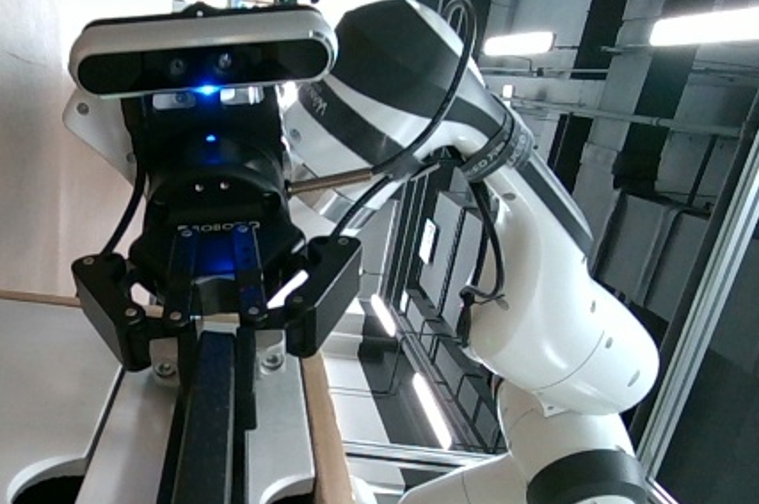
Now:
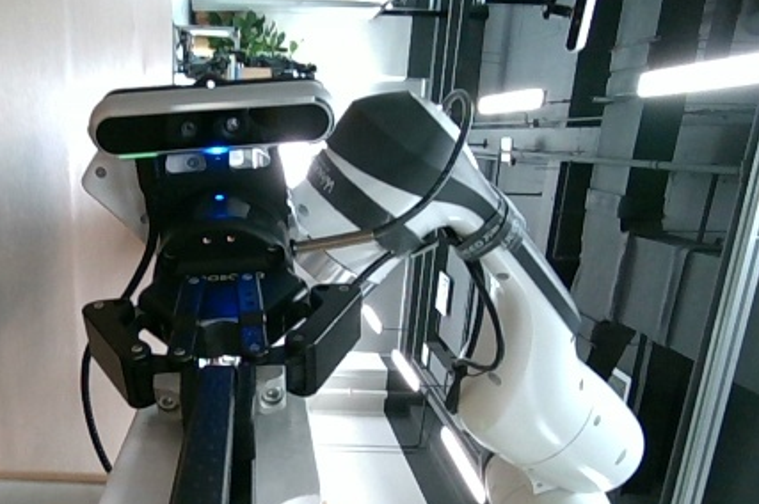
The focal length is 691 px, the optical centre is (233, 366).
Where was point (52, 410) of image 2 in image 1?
[32, 257]
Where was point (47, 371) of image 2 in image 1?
[29, 211]
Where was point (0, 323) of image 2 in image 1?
out of view
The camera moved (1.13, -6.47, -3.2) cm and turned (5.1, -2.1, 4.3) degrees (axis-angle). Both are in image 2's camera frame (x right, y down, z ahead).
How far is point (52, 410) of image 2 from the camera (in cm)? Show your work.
Match in image 1: (32, 257)
Lens distortion: small
Corrected for the turn = (32, 257) rotated by (-5.1, 2.1, -4.3) degrees = (56, 334)
Shift in y = 334 - 410 = -76 px
Pixels from centre = 334 - 366 = -32 px
Depth = (focal length × move down - pixels from centre × move ahead) / shift = (691 × (-6.47) - (-32) × (-3.2)) / (-76) = (-4470.77 - 102.4) / (-76) = -4573.17 / (-76) = 60.2 cm
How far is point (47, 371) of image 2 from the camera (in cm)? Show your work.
Match in image 1: (29, 211)
Lens distortion: small
Corrected for the turn = (29, 211) rotated by (-5.1, 2.1, -4.3) degrees = (51, 290)
Shift in y = 290 - 371 = -81 px
Pixels from centre = 290 - 366 = -76 px
Depth = (focal length × move down - pixels from centre × move ahead) / shift = (691 × (-6.47) - (-76) × (-3.2)) / (-81) = (-4470.77 - 243.2) / (-81) = -4713.97 / (-81) = 58.2 cm
